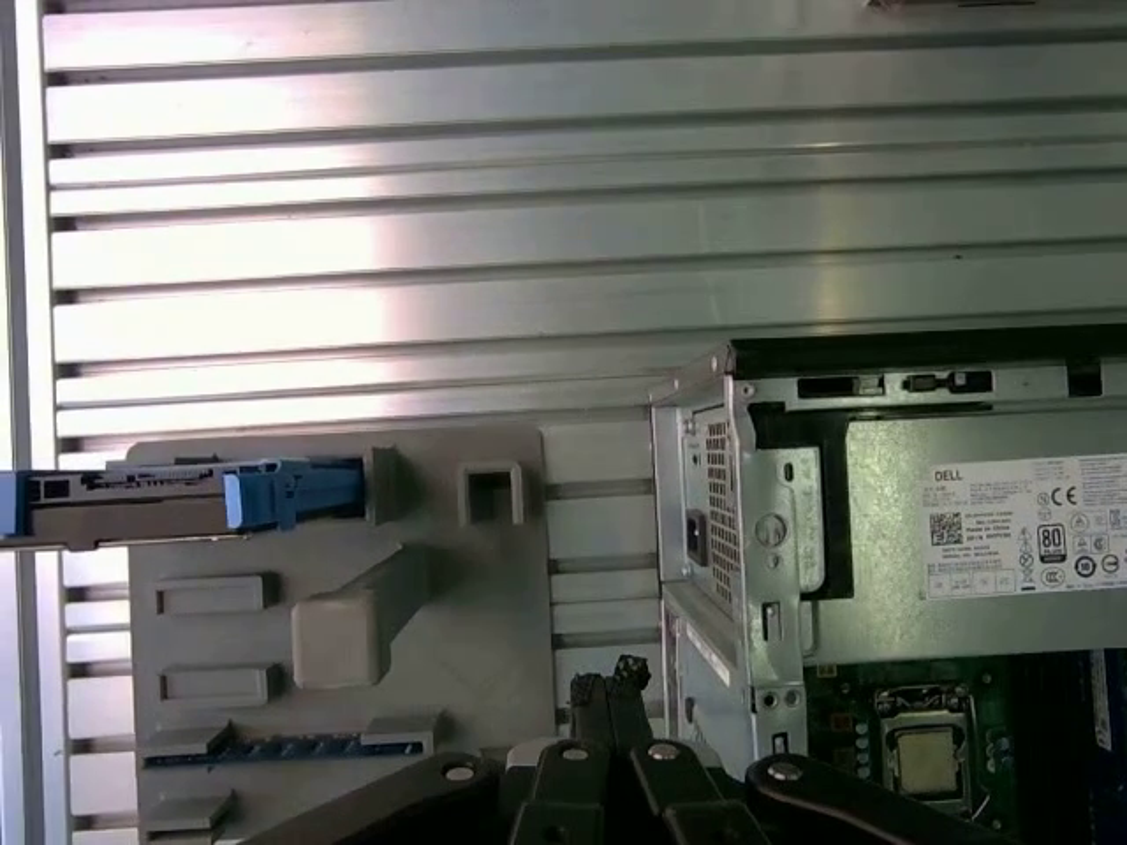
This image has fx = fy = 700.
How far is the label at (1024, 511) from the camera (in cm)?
21.9
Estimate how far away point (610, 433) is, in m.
0.37
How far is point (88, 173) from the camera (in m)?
0.37
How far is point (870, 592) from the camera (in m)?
0.22
